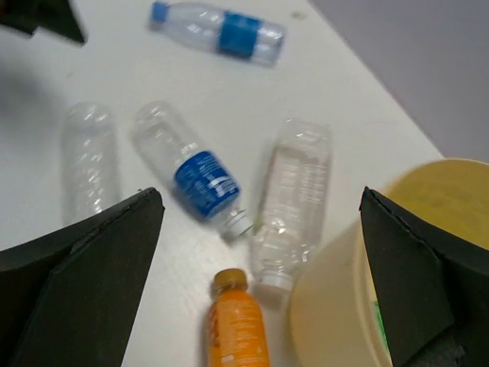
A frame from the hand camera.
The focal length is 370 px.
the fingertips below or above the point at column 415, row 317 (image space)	above
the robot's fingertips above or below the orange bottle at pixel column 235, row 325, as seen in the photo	above
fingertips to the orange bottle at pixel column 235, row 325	28.9cm
